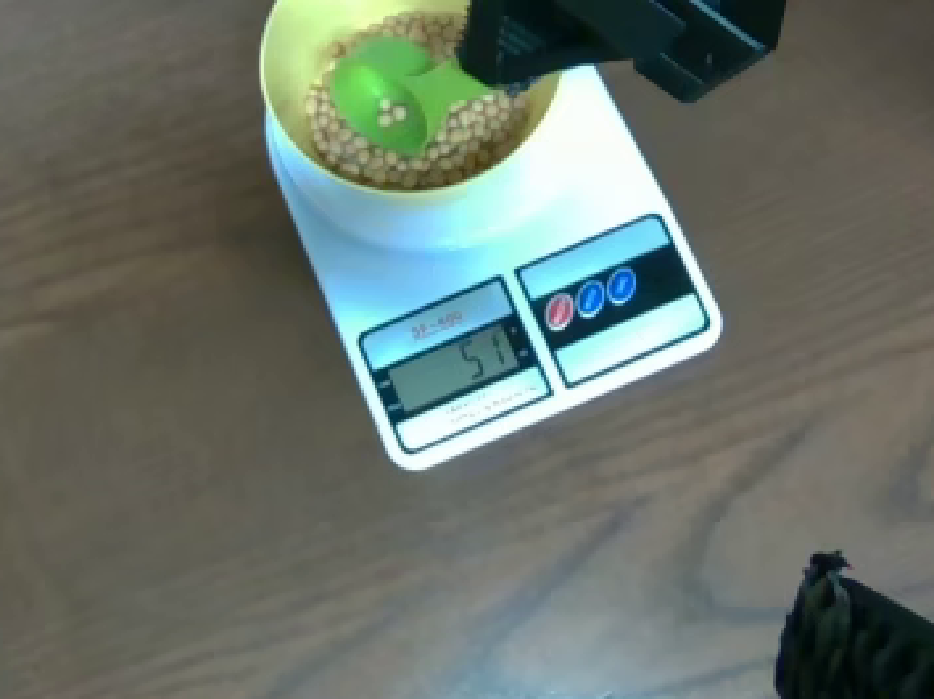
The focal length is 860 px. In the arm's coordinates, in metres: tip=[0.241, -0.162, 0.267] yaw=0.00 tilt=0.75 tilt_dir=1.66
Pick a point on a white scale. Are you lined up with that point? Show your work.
White scale: pixel (497, 331)
Spot straight below the gripper: (437, 591)
Error right in the picture ≈ 0.026 m
Error up in the picture ≈ 0.106 m
Picture right, in the arm's axes = (cos(yaw), sin(yaw)) = (cos(0.00), sin(0.00)) = (1.000, 0.000)
Picture up, in the arm's axes = (-sin(yaw), cos(yaw)) = (0.000, 1.000)
Move = error right × picture right + error up × picture up = 0.026 × (1.000, 0.000) + 0.106 × (0.000, 1.000) = (0.026, 0.106) m
Target = tip + move = (0.241, -0.162) + (0.026, 0.106) = (0.267, -0.056) m
Length of the move = √(0.026² + 0.106²) = 0.109 m
Lined up (within 0.02 m)? 0.109 ≥ 0.02, so no
